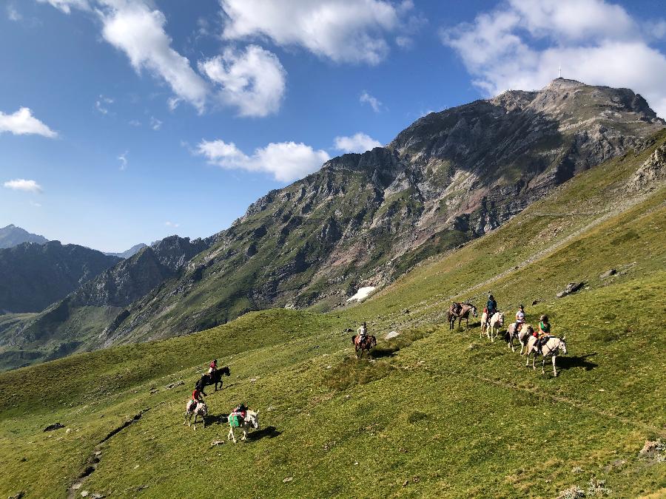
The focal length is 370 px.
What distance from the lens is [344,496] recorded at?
68.4 feet

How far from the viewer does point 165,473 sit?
97.1ft

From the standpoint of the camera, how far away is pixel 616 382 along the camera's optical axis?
23797 millimetres

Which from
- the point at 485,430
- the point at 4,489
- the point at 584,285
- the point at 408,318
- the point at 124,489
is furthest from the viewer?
the point at 408,318

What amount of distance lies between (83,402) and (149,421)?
30197 millimetres

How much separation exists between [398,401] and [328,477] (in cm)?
929

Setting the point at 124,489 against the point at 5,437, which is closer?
the point at 124,489

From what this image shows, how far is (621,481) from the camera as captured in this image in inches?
627

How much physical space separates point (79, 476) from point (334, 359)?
2758cm

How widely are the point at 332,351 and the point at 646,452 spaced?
136ft

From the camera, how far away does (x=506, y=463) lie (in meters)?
19.6

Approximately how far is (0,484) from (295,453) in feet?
111

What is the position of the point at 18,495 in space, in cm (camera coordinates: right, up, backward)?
(-2929, -2297, -3425)

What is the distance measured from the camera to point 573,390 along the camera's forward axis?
2431cm

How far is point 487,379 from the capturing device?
29531mm

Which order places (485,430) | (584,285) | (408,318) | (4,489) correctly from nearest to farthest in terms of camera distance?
(485,430)
(4,489)
(584,285)
(408,318)

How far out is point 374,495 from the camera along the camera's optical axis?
794 inches

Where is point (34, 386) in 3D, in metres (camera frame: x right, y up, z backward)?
(-55.62, -25.50, -68.44)

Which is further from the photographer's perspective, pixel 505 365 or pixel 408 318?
pixel 408 318

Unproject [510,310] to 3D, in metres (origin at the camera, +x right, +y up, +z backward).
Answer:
(24.43, -8.33, -50.44)

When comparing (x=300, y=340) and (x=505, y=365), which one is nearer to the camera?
(x=505, y=365)

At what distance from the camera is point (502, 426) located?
23016 millimetres

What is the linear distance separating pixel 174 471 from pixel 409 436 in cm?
1923
